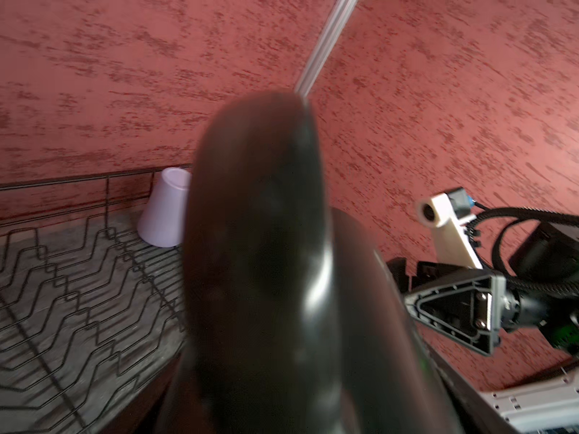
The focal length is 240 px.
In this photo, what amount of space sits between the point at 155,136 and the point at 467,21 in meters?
0.731

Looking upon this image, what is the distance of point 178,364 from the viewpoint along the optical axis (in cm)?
7.8

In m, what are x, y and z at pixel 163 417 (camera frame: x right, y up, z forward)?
(-0.033, -0.049, 0.066)

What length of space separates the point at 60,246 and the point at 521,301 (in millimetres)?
646

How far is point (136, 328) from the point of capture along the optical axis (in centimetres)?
39.5

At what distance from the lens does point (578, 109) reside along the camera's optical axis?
0.485 m

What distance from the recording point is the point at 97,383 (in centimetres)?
33.2

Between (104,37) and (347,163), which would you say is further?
(347,163)

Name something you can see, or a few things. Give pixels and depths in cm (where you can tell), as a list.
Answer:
- lilac tumbler (165, 210): 46.2 cm
- black wire dish rack (53, 281)

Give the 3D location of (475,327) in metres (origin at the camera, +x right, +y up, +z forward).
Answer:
(0.159, -0.088, 0.199)

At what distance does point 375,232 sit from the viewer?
2.512 ft

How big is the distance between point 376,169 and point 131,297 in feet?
2.146

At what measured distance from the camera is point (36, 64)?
0.996ft

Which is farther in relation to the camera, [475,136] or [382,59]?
[382,59]

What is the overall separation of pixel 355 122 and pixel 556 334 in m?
0.610

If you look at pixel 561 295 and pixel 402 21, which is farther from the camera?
pixel 402 21

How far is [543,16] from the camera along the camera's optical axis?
18.91 inches

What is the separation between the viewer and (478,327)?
0.198m
